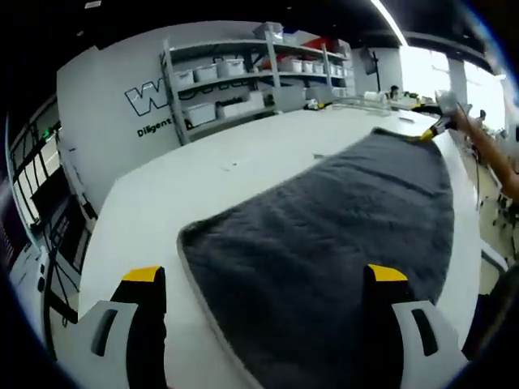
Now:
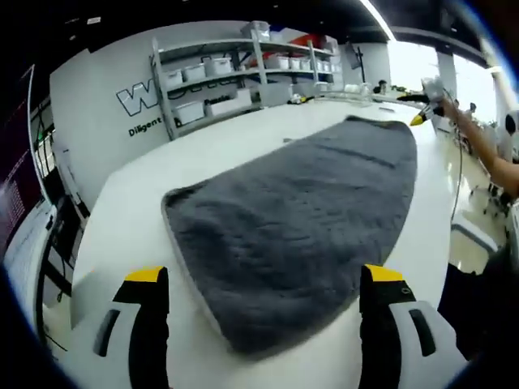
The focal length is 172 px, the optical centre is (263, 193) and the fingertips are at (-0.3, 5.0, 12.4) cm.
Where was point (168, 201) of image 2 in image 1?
[186, 238]
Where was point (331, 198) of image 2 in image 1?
[374, 236]
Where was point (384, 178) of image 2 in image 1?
[424, 209]
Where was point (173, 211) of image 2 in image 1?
[193, 250]
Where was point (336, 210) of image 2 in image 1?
[380, 252]
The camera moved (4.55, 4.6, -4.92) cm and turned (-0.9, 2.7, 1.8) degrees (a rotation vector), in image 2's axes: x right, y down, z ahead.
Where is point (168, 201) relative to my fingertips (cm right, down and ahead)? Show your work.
Same point in image 1: (186, 238)
Lens distortion: large, but it mostly cancels out here
With the camera's turn undone = (186, 238) rotated by (0.9, -2.7, -1.8) degrees = (178, 239)
Shift in y = 239 − 201 = 38 px
Pixels from centre = 239 − 193 = 46 px
Depth = (focal length × move down − pixels from centre × move ahead) / shift = (172 × 4.6 − 46 × (-4.92)) / 38 = (791.2 − (-226.32)) / 38 = 1017.52 / 38 = 26.8 cm
Right of the camera ≈ -16.6 cm
Down from the camera ≈ 1.3 cm
From the fingertips = (right, down, depth) − fingertips = (-16.6, 1.3, 26.8) − (-0.3, 5.0, 12.4) = (-16.3, -3.7, 14.4) cm
Would the fingertips close on that exact spot? no
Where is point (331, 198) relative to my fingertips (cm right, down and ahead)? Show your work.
Same point in image 1: (374, 236)
Lens distortion: too large to triangulate
Estimated depth ≈ 22.5 cm
Right of the camera ≈ 9.4 cm
Down from the camera ≈ 0.6 cm
From the fingertips = (right, down, depth) − fingertips = (9.4, 0.6, 22.5) − (-0.3, 5.0, 12.4) = (9.7, -4.4, 10.1) cm
Would the fingertips close on that exact spot? no
